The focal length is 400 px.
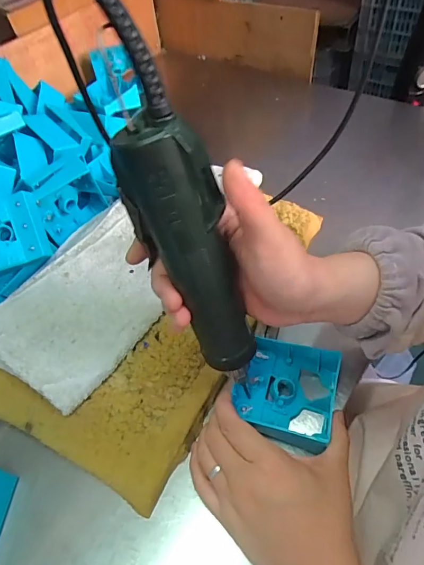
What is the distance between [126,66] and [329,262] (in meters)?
0.655

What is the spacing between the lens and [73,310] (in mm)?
421

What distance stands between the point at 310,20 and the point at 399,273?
637mm

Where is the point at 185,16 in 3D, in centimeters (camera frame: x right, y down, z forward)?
(-5.5, -54.1, 80.2)

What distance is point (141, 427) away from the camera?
35.3 cm

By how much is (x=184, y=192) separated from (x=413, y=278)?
167mm

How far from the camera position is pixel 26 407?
1.227ft

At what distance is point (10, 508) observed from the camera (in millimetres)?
340

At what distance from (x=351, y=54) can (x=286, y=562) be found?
6.060 ft

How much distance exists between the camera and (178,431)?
35.2cm

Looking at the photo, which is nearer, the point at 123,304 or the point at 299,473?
the point at 299,473

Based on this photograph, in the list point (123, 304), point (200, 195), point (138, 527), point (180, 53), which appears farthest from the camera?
point (180, 53)

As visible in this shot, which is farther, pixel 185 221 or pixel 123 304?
pixel 123 304

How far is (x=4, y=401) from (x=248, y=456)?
9.50 inches

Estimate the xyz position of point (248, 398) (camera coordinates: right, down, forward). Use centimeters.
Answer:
(3.3, 10.4, 36.2)

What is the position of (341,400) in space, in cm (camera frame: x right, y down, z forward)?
(12.0, 10.9, 37.3)

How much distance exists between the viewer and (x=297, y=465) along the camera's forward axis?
11.64 inches

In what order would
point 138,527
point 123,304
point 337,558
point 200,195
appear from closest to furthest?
point 200,195 → point 337,558 → point 138,527 → point 123,304

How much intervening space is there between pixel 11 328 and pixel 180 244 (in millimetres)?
267

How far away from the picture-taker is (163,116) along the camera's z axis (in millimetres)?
194

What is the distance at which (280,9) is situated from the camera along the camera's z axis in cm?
69.8

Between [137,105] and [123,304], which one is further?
[137,105]

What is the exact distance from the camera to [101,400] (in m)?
0.373
